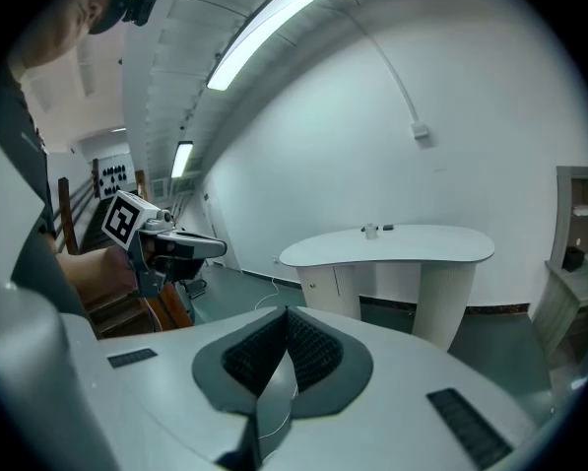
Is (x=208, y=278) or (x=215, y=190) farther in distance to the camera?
(x=208, y=278)

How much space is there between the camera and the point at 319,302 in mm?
881

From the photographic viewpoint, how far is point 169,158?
2002 mm

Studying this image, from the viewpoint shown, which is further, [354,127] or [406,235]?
[354,127]

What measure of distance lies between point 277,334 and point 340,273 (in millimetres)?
790

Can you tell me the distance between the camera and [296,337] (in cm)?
9.0

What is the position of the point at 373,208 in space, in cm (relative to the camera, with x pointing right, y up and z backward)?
(59.4, 20.2, -102.7)

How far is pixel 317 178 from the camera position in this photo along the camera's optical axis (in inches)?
48.91

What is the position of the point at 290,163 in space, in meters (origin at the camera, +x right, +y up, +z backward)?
(-0.036, 0.706, -1.366)

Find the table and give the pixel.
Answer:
(437,246)

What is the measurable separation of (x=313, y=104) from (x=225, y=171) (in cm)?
176.3

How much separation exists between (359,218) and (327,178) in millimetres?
414

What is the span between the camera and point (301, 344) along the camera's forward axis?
0.084 m

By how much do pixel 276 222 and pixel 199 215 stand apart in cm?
327.8

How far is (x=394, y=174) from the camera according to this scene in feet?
2.806

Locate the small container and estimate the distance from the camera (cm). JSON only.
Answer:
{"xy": [370, 230], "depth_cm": 83.0}

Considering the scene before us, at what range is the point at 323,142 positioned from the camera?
1.084 m

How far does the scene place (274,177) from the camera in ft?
5.118

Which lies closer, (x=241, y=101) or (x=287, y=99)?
(x=287, y=99)
